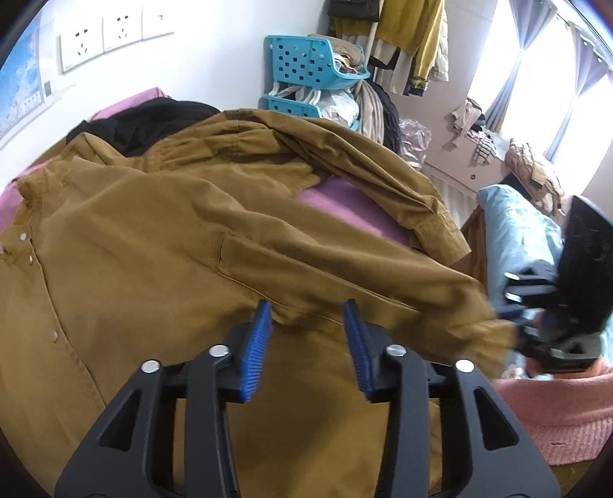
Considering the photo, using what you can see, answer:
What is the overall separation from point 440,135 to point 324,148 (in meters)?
1.76

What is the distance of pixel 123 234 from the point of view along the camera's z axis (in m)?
0.14

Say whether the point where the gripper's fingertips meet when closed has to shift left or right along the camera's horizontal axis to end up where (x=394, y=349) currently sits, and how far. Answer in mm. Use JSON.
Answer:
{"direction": "right", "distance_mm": 32}

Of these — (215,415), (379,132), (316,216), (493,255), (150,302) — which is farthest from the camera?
(379,132)

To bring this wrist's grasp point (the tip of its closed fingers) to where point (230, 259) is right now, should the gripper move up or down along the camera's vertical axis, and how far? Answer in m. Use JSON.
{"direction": "up", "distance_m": 0.027}

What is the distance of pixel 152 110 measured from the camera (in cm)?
26.9

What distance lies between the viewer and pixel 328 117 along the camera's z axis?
642 mm

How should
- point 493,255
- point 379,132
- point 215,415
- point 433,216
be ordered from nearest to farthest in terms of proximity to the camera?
1. point 215,415
2. point 433,216
3. point 493,255
4. point 379,132

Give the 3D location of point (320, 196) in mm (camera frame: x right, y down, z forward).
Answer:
(15, -56, 251)

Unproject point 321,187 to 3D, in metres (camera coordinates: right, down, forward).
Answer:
(0.016, -0.068, 0.257)

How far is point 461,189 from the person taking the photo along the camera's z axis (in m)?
1.64

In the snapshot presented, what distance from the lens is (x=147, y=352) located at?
0.11 meters

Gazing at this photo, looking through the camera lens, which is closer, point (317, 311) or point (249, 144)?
point (317, 311)

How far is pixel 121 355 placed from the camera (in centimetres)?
10.7

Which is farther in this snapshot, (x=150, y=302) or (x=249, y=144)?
(x=249, y=144)

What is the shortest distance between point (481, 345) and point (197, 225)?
8.40 inches

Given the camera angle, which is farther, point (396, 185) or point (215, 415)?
point (396, 185)

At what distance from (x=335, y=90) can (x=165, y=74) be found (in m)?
0.54

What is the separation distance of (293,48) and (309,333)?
0.73 m

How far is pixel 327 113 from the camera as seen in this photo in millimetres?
639

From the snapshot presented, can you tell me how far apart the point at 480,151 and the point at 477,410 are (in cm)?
199.6

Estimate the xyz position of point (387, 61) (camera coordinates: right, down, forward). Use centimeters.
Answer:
(32.2, -74.8, 68.3)

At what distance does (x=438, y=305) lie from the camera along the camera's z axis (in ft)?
0.44

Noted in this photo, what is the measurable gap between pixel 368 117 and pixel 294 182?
2.530ft

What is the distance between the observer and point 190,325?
0.425ft

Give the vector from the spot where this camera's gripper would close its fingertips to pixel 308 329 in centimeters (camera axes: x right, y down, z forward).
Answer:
(0.1, 1.7, 1.6)

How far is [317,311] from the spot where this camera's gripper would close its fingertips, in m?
0.02
